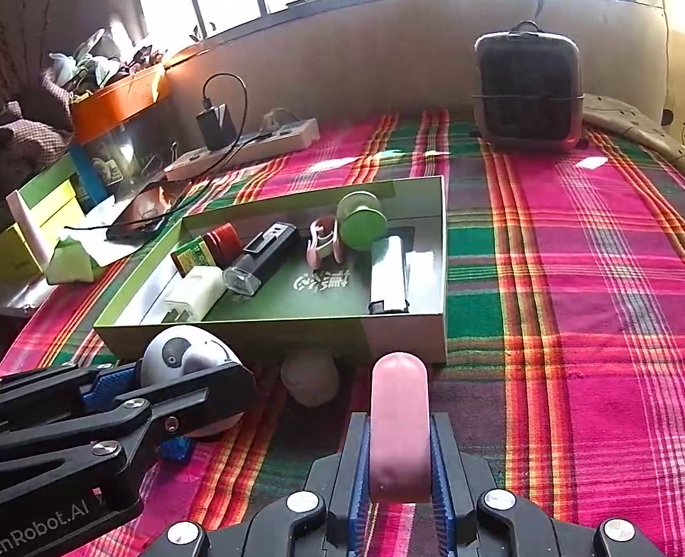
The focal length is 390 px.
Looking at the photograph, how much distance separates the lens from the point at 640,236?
0.230 m

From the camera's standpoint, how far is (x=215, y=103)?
698 mm

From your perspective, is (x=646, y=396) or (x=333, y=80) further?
(x=333, y=80)

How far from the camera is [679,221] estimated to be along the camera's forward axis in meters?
0.230

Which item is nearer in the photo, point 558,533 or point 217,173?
point 558,533

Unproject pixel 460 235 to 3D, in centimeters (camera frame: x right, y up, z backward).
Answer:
(8.5, 3.3, -27.6)

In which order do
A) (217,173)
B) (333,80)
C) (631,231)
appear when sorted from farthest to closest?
1. (333,80)
2. (217,173)
3. (631,231)

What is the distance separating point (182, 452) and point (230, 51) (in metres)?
0.695

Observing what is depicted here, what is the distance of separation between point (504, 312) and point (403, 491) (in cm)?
13.9

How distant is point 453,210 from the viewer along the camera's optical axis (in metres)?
0.306

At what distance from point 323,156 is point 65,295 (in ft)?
1.209

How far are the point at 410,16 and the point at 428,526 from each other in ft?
2.081

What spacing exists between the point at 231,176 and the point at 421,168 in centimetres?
27.2

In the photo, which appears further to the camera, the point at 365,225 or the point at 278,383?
the point at 365,225

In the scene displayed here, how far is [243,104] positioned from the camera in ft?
2.238

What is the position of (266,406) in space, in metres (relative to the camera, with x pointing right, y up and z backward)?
(-0.041, -0.066, -0.199)

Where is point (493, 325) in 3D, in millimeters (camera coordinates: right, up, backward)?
(82, -25, -201)

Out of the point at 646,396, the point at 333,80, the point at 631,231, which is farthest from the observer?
the point at 333,80

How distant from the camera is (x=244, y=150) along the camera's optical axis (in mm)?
548

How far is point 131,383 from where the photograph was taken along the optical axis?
0.137 metres

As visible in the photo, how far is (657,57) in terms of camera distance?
36.4cm

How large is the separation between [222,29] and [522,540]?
2.720 ft

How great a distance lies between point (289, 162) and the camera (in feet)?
1.621
